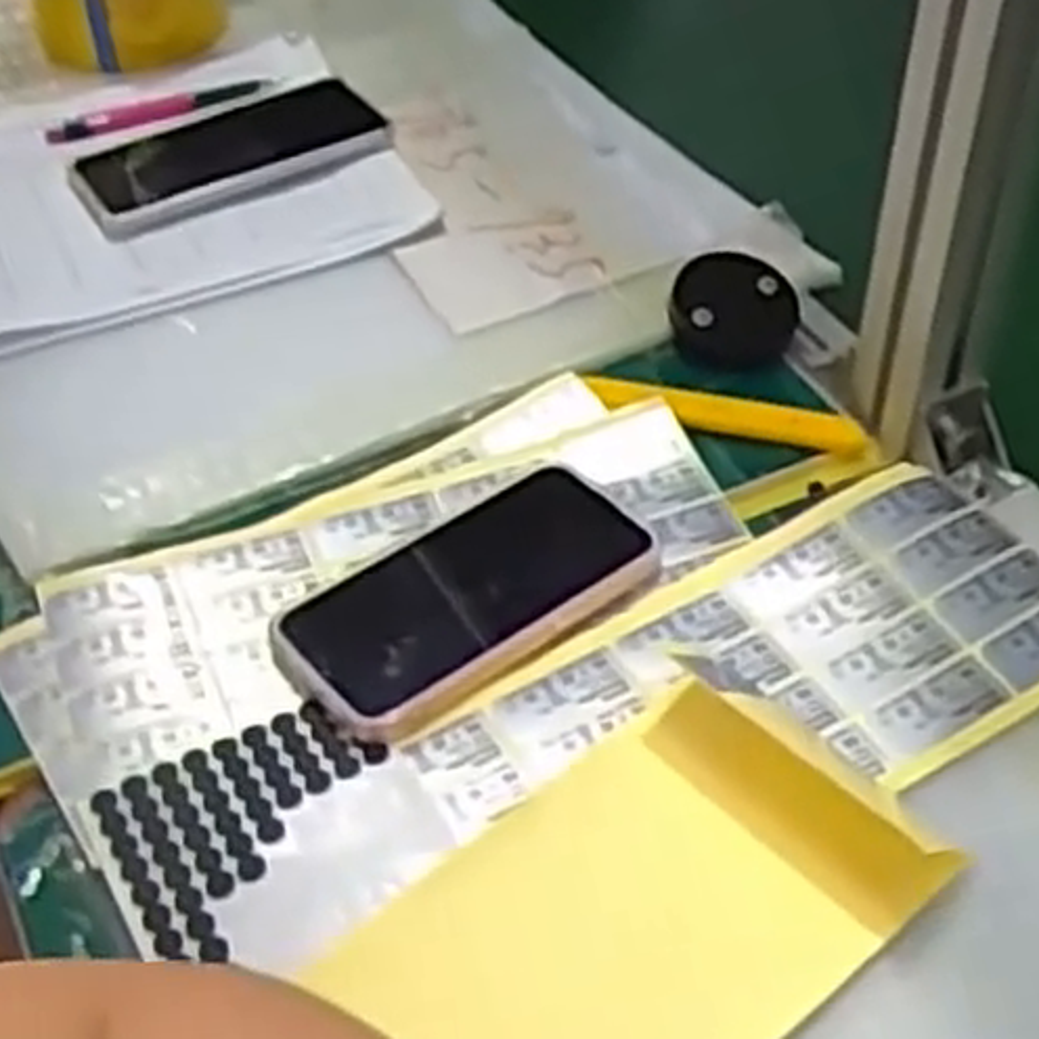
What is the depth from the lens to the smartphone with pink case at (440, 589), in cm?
61.2
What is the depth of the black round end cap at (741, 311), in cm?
72.7
